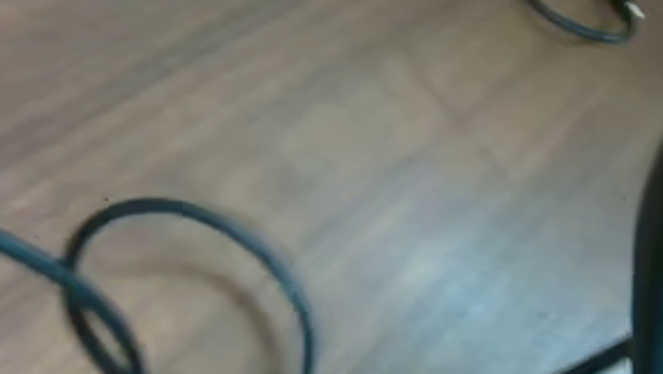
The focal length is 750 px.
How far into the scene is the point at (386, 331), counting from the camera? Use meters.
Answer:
~0.342 meters
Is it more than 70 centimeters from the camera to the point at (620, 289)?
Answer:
Nope
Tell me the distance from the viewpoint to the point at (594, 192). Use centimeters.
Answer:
~41.6 centimeters
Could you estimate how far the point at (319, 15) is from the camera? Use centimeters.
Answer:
~40.5 centimeters
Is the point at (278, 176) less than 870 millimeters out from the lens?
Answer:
Yep
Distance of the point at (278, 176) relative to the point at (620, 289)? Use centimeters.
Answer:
~19.6 centimeters
